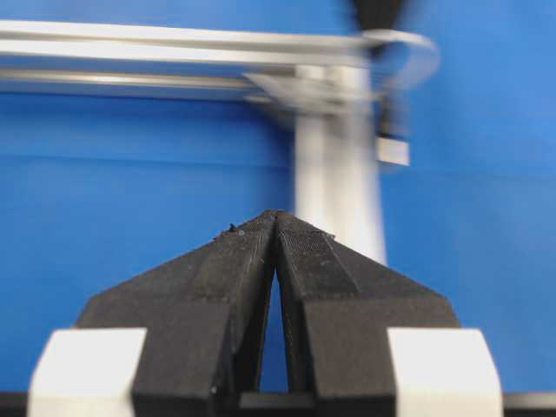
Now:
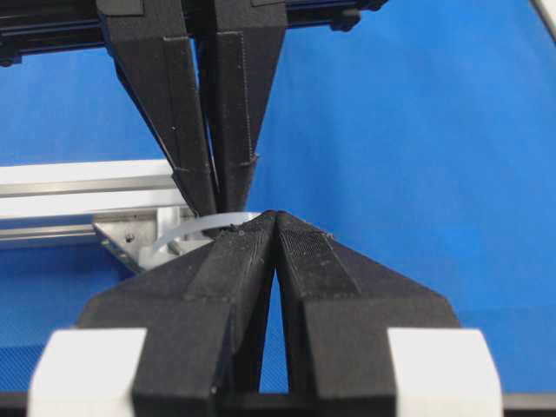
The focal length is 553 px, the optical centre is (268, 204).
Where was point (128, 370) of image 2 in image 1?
on the gripper
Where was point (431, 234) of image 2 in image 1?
[525, 121]
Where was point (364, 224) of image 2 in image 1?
[465, 109]
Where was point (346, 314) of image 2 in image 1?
on the gripper
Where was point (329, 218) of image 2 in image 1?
[434, 102]
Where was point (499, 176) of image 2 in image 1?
out of view
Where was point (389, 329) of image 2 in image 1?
on the gripper
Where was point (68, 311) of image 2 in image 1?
[215, 143]
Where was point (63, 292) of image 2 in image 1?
[211, 131]
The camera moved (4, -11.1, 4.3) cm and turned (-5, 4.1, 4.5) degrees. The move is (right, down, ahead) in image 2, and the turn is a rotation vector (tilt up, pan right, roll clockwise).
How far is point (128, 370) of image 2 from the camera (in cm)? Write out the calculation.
Match in image 1: it moves with the camera, so can't triangulate
Depth by eye ≈ 6.3 cm
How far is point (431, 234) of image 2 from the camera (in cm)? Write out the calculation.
Match in image 1: (525, 121)
Lens distortion: small
Without the rotation = (525, 121) rotated by (5, -4.1, -4.5) degrees = (474, 56)
Parallax in y = 56 - 234 = -178 px
Pixels from centre = 56 - 204 = -148 px
Depth = (focal length × move down - pixels from centre × move ahead) / parallax = (553 × (-11.1) - (-148) × 4.3) / (-178) = (-6138.3 - (-636.4)) / (-178) = -5501.9 / (-178) = 30.9 cm
